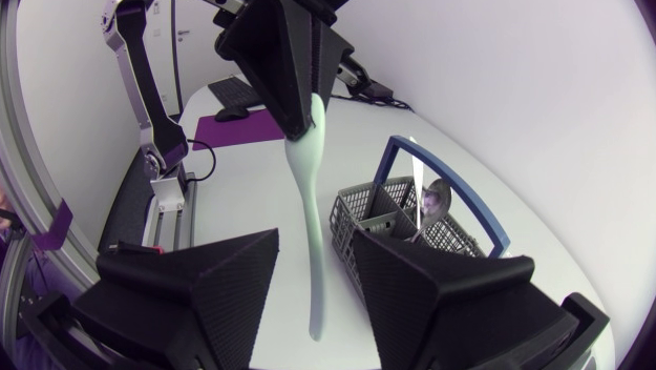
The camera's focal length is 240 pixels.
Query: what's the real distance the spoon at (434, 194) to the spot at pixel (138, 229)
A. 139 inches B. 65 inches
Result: B.
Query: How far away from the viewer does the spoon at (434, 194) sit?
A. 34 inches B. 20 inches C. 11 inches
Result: C.
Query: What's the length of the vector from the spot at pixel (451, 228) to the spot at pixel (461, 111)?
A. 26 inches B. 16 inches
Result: A.
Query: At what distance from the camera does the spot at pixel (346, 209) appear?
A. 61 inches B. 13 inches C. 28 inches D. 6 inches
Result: B.
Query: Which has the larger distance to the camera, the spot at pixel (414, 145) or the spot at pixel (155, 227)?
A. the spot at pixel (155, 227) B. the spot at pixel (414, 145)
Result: A.
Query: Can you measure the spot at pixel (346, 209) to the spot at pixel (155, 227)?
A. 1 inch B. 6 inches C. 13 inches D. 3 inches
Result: C.
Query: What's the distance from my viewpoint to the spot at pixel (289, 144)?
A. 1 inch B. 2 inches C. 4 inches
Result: C.
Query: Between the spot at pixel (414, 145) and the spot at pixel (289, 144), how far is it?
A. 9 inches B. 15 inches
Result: A.
